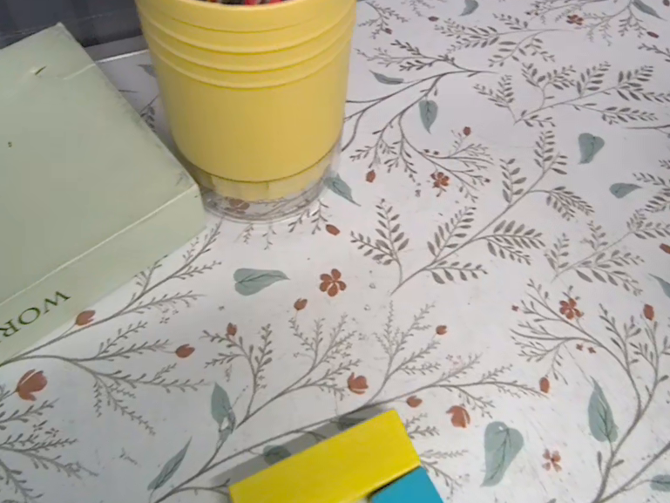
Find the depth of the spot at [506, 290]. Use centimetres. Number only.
36.0
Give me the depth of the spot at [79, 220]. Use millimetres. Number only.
322
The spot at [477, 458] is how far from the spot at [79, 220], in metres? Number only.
0.243
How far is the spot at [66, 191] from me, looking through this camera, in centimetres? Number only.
33.1
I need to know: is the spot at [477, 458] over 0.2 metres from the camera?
yes
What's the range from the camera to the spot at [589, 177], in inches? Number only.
16.1
